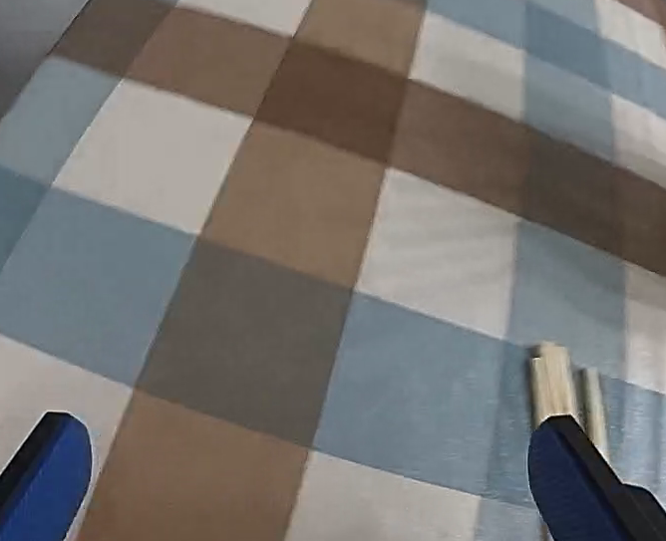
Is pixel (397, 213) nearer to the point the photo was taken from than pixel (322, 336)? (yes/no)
no
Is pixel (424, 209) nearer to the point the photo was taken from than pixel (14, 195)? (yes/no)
no
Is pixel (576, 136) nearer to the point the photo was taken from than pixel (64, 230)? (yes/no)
no
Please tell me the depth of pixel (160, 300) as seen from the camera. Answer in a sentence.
The range from the camera to pixel (160, 300) is 210 millimeters.
